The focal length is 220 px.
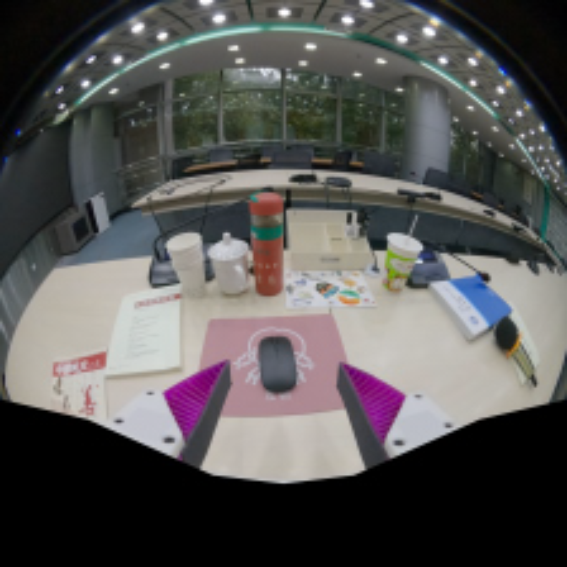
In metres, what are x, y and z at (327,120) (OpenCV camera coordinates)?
(1.011, -3.748, 4.011)

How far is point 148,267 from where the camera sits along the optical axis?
623 mm

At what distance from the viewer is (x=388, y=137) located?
14.135 ft

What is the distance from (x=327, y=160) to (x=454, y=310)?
11.127ft

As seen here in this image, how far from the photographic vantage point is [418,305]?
18.91 inches

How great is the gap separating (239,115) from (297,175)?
364.8 centimetres

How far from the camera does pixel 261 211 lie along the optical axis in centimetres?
39.7

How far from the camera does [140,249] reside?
2265 millimetres

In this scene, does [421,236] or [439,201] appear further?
[421,236]

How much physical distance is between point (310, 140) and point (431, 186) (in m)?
2.902

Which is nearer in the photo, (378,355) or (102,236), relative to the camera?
(378,355)

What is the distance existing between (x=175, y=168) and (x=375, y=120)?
4.785m

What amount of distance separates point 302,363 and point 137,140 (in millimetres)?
5484

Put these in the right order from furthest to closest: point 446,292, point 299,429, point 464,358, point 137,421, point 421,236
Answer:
point 421,236 > point 446,292 > point 464,358 > point 299,429 > point 137,421

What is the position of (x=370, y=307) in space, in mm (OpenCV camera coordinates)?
(199, 57, 480)

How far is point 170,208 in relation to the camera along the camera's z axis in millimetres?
1495

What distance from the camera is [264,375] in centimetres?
32.4

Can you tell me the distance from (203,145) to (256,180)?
348.4cm

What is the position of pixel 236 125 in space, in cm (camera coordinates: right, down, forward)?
(-101.4, -337.6, 378.2)

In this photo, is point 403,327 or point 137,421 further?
point 403,327

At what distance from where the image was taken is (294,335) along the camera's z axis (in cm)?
41.8

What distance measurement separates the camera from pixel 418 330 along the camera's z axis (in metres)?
0.415

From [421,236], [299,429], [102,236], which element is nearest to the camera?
[299,429]
